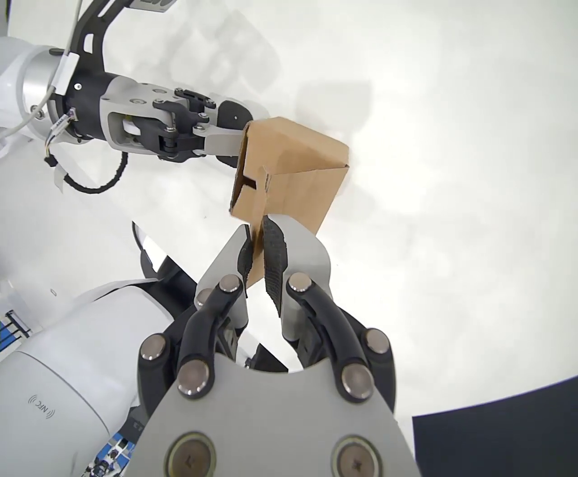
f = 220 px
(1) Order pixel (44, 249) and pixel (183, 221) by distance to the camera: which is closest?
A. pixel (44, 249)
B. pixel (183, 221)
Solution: B
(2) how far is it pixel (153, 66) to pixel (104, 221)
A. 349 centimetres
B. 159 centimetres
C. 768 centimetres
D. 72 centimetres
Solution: B
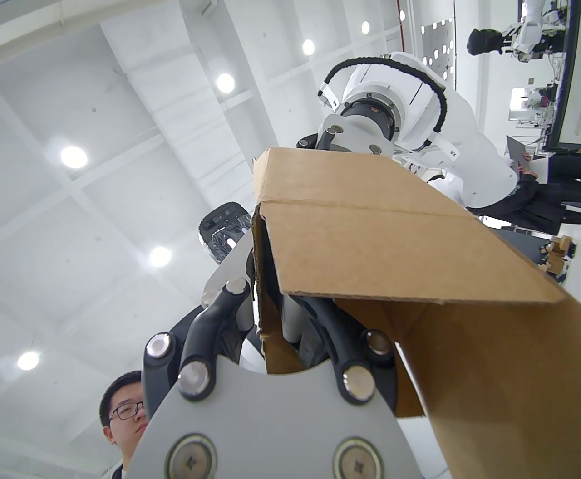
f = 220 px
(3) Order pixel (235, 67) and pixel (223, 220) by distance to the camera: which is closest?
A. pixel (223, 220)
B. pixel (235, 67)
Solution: A
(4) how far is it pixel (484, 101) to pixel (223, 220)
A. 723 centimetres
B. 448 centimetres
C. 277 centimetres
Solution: A
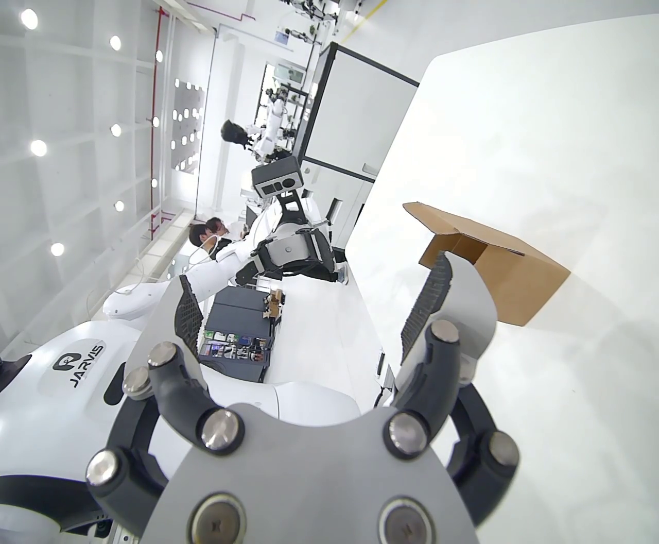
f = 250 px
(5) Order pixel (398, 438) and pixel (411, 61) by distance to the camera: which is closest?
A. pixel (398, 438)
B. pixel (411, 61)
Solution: A
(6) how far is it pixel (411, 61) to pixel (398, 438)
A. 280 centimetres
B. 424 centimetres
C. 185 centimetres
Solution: A
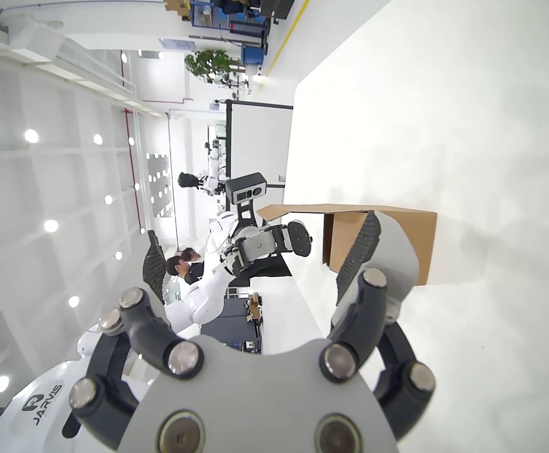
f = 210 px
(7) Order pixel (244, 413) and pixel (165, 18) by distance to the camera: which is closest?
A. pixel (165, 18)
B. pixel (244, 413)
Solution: B
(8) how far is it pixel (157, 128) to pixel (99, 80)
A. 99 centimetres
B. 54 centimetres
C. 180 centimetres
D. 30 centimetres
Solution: C
